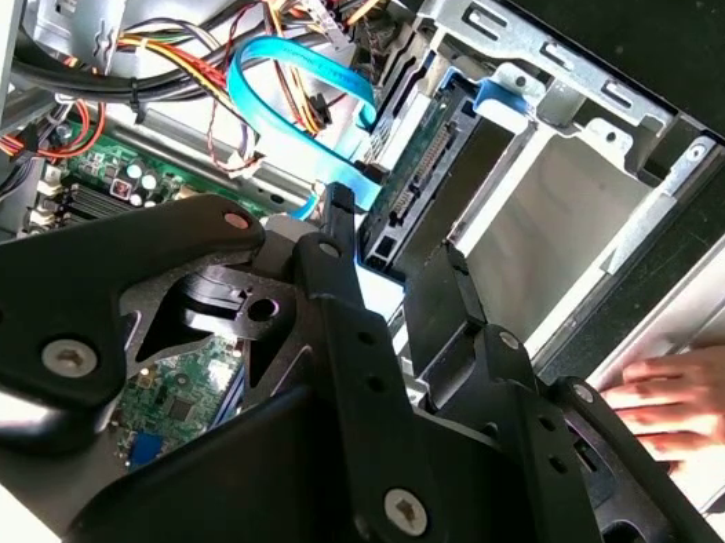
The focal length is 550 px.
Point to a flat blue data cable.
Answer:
(243, 90)

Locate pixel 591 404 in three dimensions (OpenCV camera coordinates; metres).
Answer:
(0.051, 0.029, 0.119)

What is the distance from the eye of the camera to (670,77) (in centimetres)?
15.0

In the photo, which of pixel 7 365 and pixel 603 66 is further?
pixel 603 66

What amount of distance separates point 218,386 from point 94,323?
0.350 metres

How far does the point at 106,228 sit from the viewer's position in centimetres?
8.9

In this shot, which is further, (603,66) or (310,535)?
(603,66)

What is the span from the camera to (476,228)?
194 mm

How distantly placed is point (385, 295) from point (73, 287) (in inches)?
5.31

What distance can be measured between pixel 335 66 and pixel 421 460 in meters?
0.168

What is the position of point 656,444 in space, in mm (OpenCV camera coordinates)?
(215, 126, 394)

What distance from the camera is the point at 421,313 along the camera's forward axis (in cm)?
14.8

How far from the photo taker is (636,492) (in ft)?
0.333

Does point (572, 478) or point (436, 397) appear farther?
point (436, 397)

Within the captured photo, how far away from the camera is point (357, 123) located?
238mm

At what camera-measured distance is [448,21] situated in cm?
14.6

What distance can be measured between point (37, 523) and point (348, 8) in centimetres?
13.0

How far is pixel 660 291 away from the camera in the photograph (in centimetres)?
18.5
